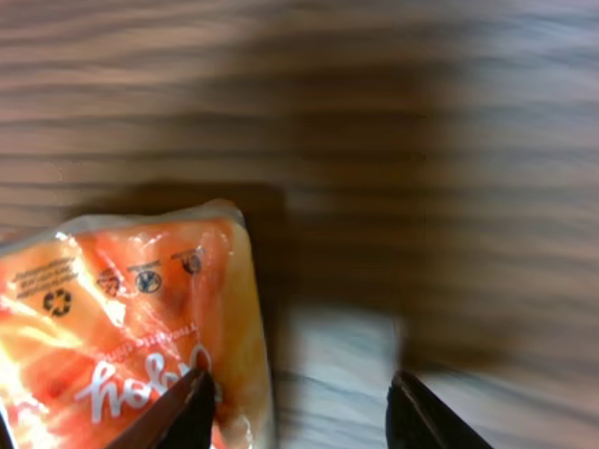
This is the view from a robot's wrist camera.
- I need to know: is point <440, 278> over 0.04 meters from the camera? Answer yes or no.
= Yes.
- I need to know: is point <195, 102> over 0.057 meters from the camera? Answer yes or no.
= Yes.
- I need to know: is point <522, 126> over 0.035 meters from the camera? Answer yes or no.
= Yes.
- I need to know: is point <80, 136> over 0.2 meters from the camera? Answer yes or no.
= No.
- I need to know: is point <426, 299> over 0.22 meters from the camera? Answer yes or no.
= No.
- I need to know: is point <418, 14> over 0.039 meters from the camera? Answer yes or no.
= Yes.
